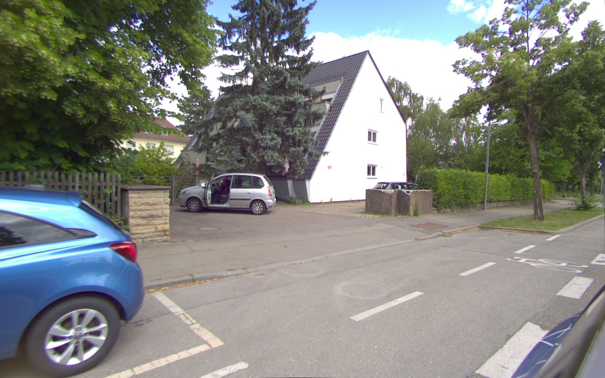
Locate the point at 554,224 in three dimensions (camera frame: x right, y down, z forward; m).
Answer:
(9.83, 1.43, 12.03)

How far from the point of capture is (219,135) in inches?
713

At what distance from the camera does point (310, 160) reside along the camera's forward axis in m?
20.5

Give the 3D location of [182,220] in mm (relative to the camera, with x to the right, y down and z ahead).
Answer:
(-3737, 1099, 10117)

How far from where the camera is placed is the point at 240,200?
12547mm

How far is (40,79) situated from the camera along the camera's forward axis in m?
4.52

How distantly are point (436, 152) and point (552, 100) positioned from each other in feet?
77.8

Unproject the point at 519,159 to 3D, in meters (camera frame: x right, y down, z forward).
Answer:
(22.07, -2.50, 31.29)

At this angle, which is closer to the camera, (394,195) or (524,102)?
(394,195)

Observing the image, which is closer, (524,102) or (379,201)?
(379,201)

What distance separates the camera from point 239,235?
8005mm

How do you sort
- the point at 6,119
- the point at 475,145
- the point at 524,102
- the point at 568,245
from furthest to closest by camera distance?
the point at 475,145
the point at 524,102
the point at 568,245
the point at 6,119

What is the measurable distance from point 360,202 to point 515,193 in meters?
11.1

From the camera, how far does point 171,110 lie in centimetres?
839

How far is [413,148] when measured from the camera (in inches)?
1356

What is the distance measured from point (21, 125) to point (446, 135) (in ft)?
119

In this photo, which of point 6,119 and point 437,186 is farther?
point 437,186

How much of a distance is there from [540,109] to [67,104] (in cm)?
1661

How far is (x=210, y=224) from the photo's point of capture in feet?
31.6

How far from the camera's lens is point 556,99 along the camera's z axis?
13.3m

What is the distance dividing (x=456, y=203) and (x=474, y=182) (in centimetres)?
224

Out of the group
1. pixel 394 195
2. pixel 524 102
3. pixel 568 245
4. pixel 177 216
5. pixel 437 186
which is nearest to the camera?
pixel 568 245

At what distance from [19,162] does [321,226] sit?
757 cm
